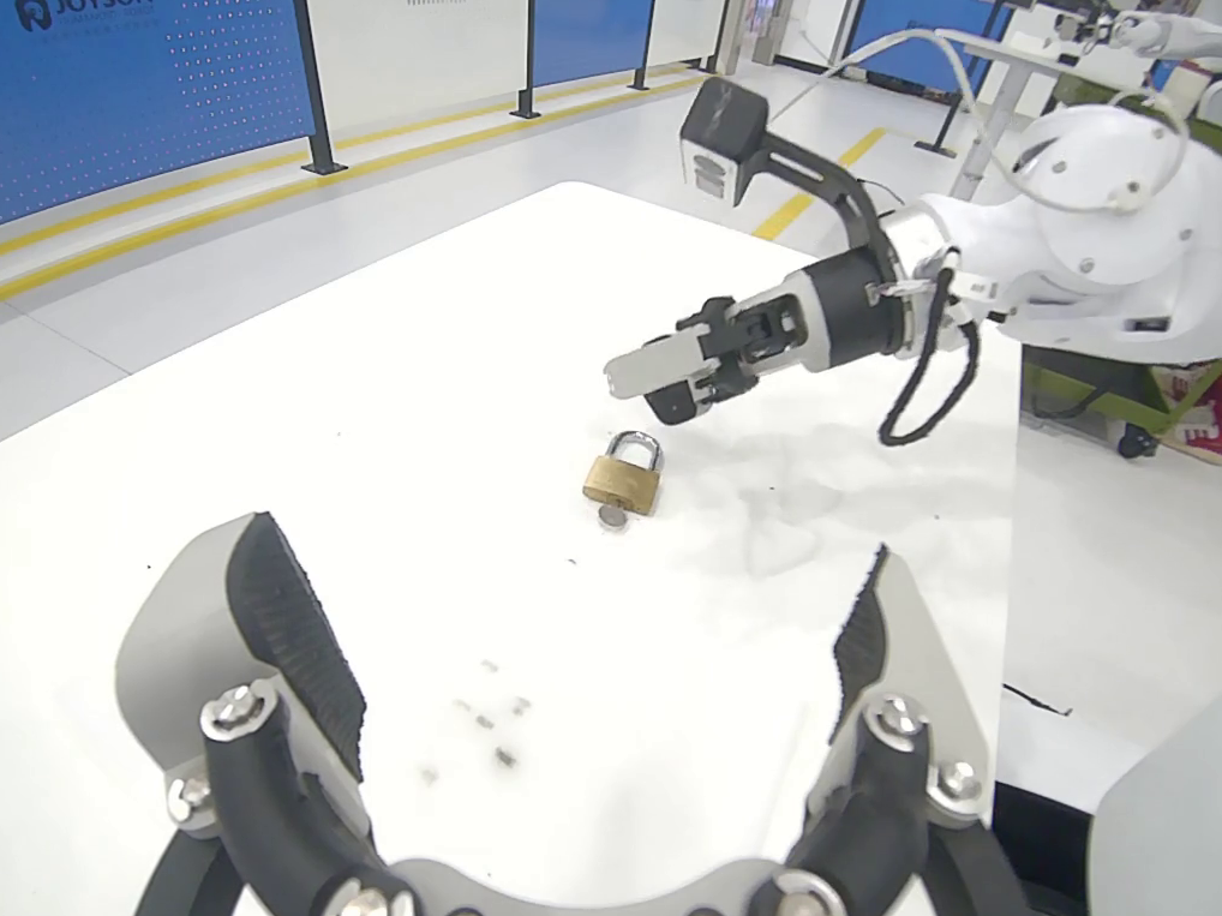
Find the true width of the padlock. In centimetres, please. Round it. Digits only.
4
